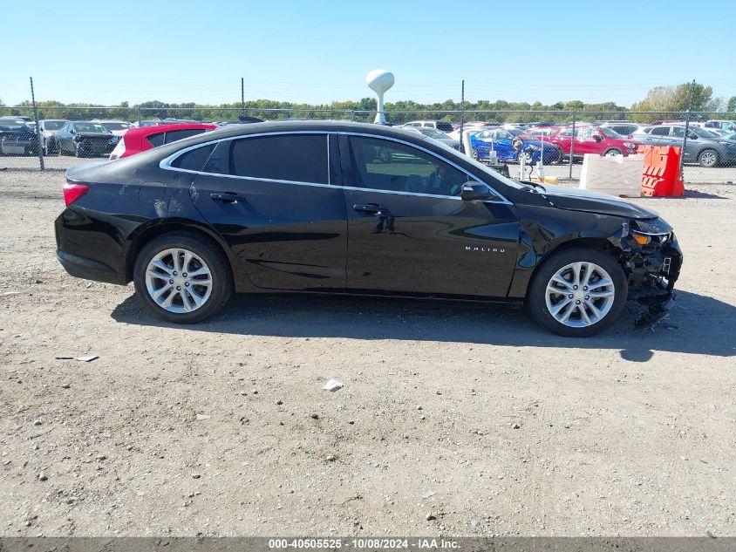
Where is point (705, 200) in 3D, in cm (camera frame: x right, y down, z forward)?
(745, -167, 1424)

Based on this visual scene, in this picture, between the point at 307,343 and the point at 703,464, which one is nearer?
the point at 703,464

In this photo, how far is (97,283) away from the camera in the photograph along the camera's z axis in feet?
21.6

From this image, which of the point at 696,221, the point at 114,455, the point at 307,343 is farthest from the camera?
the point at 696,221

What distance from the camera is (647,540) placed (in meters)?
2.80

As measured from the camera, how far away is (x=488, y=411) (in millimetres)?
3947

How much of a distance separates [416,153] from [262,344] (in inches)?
77.5

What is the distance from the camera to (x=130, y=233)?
529cm

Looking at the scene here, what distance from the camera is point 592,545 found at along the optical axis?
9.04 feet

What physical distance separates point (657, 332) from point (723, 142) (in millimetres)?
20999

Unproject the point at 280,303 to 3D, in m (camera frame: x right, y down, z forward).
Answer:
(-0.81, 0.26, 5.99)

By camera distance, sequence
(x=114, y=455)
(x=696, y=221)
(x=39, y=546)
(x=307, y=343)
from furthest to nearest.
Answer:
1. (x=696, y=221)
2. (x=307, y=343)
3. (x=114, y=455)
4. (x=39, y=546)

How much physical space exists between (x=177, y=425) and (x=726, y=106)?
70.5 m

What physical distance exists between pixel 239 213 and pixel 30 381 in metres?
1.95

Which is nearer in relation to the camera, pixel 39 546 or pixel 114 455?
pixel 39 546

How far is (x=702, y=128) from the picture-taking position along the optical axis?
2494cm

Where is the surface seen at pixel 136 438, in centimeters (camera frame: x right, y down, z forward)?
(-127, 89, 355)

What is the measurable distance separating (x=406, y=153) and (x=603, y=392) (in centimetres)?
240

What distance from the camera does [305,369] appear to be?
4528mm

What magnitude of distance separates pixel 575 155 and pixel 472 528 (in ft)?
81.5

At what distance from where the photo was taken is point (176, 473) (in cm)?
323

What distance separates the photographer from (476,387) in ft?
14.0

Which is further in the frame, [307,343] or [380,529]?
[307,343]
